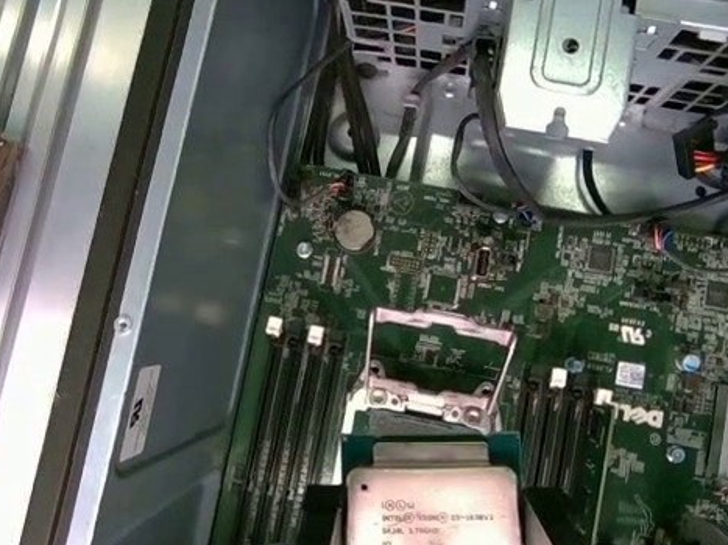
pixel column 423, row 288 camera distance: 30.9 centimeters
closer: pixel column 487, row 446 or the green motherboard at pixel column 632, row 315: Pixel column 487, row 446
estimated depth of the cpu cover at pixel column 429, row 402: 29.6 centimeters
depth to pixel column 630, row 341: 29.7 centimeters
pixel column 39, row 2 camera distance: 36.6 centimeters
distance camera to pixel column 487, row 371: 30.3 centimeters
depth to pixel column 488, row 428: 29.2 centimeters
